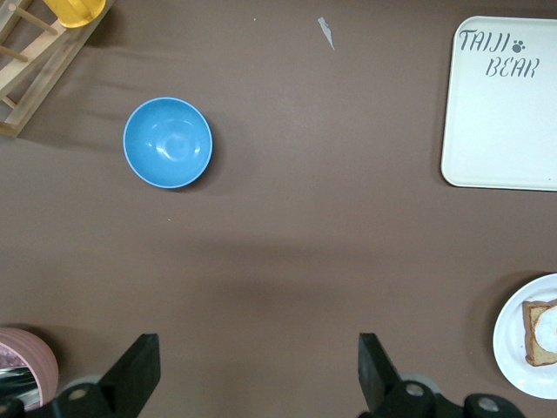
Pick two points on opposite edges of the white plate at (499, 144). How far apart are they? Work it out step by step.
Actual span: about 26.6 cm
Edge pixels: (498, 187), (505, 17)
Apparent span = sqrt((505 - 498)^2 + (187 - 17)^2) = 170 px
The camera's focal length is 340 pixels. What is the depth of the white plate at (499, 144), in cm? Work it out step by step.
Distance from the camera = focal length * actual span / apparent span = 340 * 26.6 / 170 = 53.2 cm
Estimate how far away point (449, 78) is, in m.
0.540
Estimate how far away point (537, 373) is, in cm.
58.0
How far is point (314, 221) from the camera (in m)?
0.568
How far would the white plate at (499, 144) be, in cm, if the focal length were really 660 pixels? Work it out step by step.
Distance from the camera = focal length * actual span / apparent span = 660 * 26.6 / 170 = 103.3 cm
